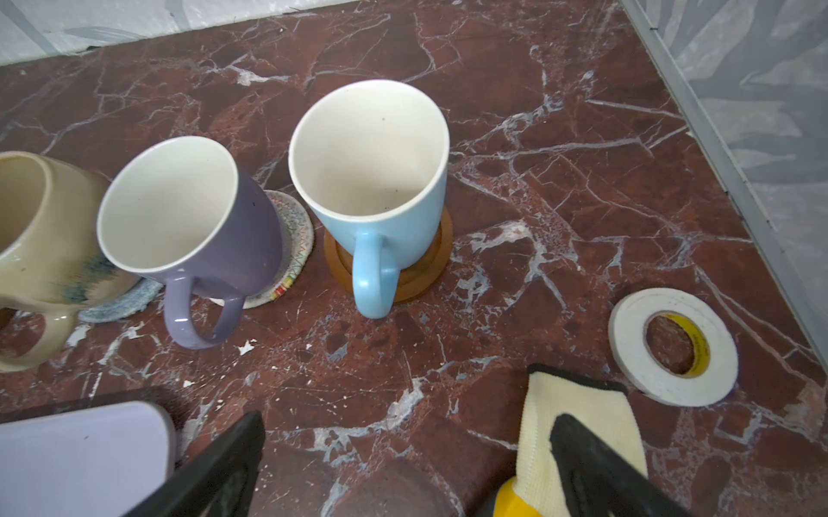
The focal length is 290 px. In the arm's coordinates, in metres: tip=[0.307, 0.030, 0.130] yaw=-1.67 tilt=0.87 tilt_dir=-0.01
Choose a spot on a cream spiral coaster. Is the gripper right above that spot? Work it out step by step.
Cream spiral coaster: at (296, 241)
Spot straight below the gripper: (419, 407)
Gap right in the image ≈ -0.103 m
Gap up in the image ≈ 0.124 m
Image right, in the arm's axes = (cos(yaw), sin(yaw)) = (cos(-1.67), sin(-1.67)) = (-0.099, -0.995)
Image up, in the arm's axes = (-sin(yaw), cos(yaw)) = (0.995, -0.099)
Move = gap right * image right + gap up * image up = -0.103 * (-0.099, -0.995) + 0.124 * (0.995, -0.099) = (0.134, 0.090) m
New position = tip + move = (0.307, 0.030) + (0.134, 0.090) = (0.441, 0.120) m
Distance to move = sqrt(0.134^2 + 0.090^2) = 0.161 m
Lined up (within 0.02 m)? 0.161 >= 0.02, so no
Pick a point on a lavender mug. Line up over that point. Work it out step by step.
Lavender mug: at (188, 215)
Spot straight below the gripper: (419, 407)
Gap right in the image ≈ -0.169 m
Gap up in the image ≈ 0.128 m
Image right, in the arm's axes = (cos(yaw), sin(yaw)) = (cos(-1.67), sin(-1.67)) = (-0.099, -0.995)
Image up, in the arm's axes = (-sin(yaw), cos(yaw)) = (0.995, -0.099)
Move = gap right * image right + gap up * image up = -0.169 * (-0.099, -0.995) + 0.128 * (0.995, -0.099) = (0.144, 0.155) m
New position = tip + move = (0.307, 0.030) + (0.144, 0.155) = (0.451, 0.185) m
Distance to move = sqrt(0.144^2 + 0.155^2) = 0.212 m
Lined up to begin with (within 0.02 m)? 0.212 >= 0.02, so no
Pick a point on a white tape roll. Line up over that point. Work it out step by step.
White tape roll: at (672, 347)
Spot straight below the gripper: (419, 407)
Gap right in the image ≈ 0.179 m
Gap up in the image ≈ 0.034 m
Image right, in the arm's axes = (cos(yaw), sin(yaw)) = (cos(-1.67), sin(-1.67)) = (-0.099, -0.995)
Image up, in the arm's axes = (-sin(yaw), cos(yaw)) = (0.995, -0.099)
Move = gap right * image right + gap up * image up = 0.179 * (-0.099, -0.995) + 0.034 * (0.995, -0.099) = (0.016, -0.181) m
New position = tip + move = (0.307, 0.030) + (0.016, -0.181) = (0.323, -0.151) m
Distance to move = sqrt(0.016^2 + (-0.181)^2) = 0.182 m
Lined up to begin with (within 0.02 m)? 0.182 >= 0.02, so no
